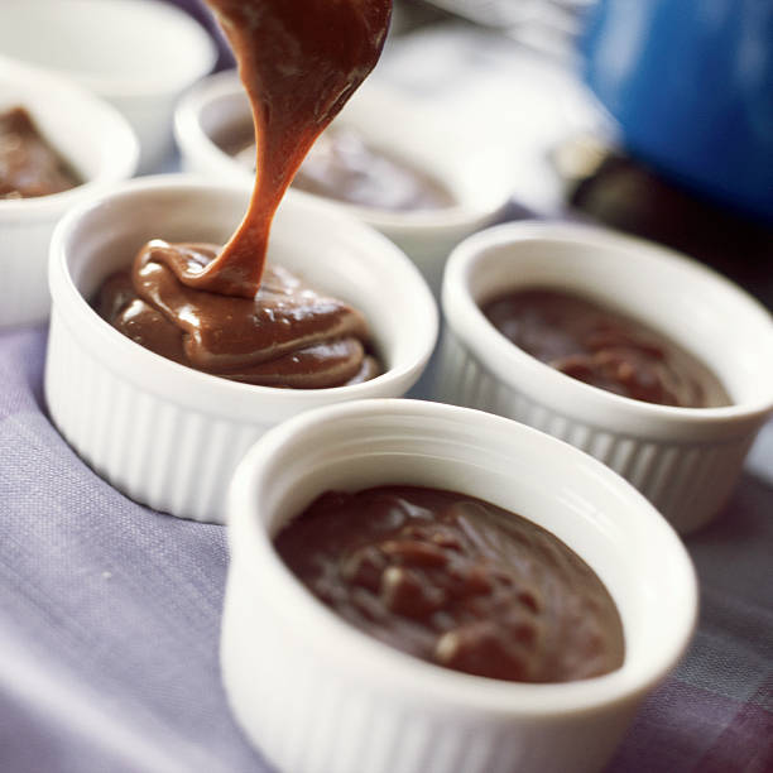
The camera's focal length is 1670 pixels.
need distance the white ramekin seen at (x=182, y=403) to the ramekin rim seen at (x=418, y=667) 9.1 centimeters.
Can I get the width of the white ramekin seen at (x=182, y=403)? 8.4 centimeters.
please estimate depth for the white ramekin seen at (x=182, y=403) 35.0 centimeters.
At what distance from the camera does the ramekin rim seen at (x=418, y=667) appear? 28.8 centimeters.
How long is the blurred background dish seen at (x=371, y=169) in actual size? 9.8 centimeters.
what length is the ramekin rim seen at (x=418, y=667) 8.3 centimeters.
